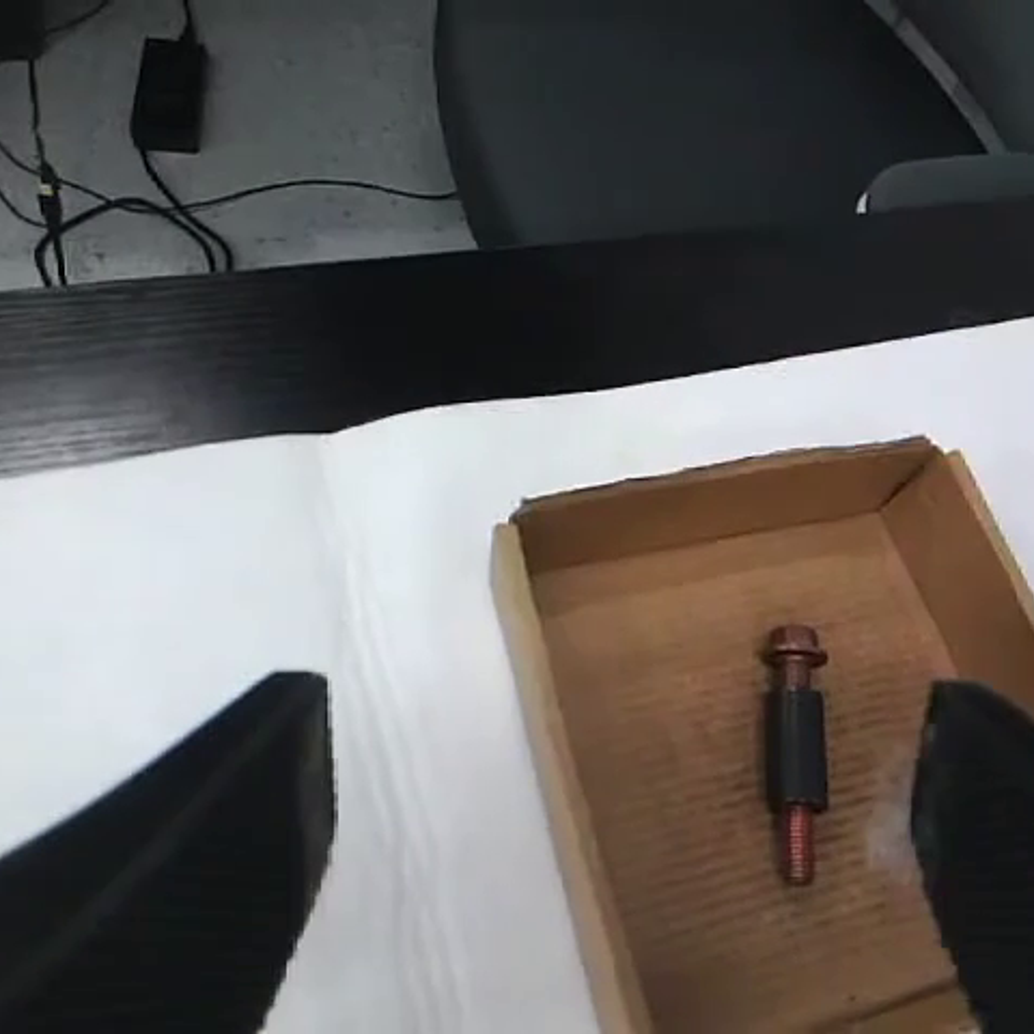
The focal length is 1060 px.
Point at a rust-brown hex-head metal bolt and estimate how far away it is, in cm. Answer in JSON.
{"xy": [793, 716], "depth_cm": 31.5}
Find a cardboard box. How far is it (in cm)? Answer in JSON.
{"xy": [640, 591], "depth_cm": 34.1}
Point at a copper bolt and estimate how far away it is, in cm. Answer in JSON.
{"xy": [793, 655], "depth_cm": 32.7}
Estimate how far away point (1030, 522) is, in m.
0.39
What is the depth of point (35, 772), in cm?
27.8
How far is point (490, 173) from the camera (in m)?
0.87
